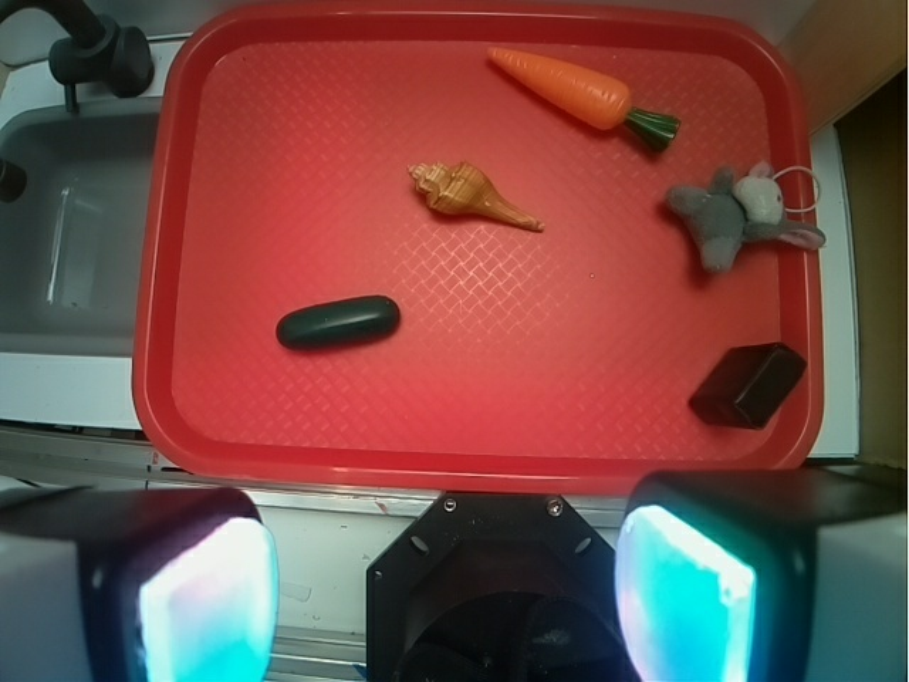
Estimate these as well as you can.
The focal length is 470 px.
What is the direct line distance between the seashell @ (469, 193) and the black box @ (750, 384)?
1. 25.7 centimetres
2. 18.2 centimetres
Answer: 2.
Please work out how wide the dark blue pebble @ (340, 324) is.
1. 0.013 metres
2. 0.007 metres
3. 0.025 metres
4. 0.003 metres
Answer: 3.
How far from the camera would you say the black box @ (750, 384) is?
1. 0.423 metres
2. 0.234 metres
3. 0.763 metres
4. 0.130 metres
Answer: 2.
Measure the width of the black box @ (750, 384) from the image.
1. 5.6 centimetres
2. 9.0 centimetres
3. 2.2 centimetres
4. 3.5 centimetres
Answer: 1.
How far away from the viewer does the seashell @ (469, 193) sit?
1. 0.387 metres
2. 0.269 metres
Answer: 2.
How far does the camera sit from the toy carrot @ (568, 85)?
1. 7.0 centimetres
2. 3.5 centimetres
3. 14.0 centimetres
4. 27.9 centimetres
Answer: 4.
